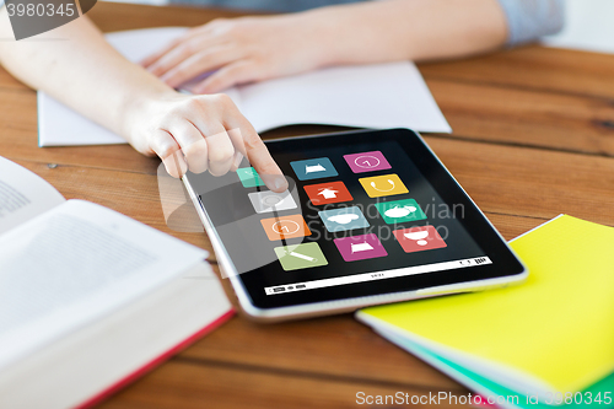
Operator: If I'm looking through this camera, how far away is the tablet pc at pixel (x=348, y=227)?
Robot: 49.1 centimeters from the camera.
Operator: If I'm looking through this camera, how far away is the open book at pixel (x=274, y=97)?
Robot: 64.5 centimeters from the camera.
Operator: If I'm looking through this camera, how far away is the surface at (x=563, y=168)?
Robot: 60.0 centimeters from the camera.
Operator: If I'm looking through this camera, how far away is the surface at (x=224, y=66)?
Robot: 66.8 centimeters from the camera.
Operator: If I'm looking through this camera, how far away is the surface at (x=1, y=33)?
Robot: 65.5 centimeters from the camera.
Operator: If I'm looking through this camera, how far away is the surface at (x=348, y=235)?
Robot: 48.5 centimeters from the camera.
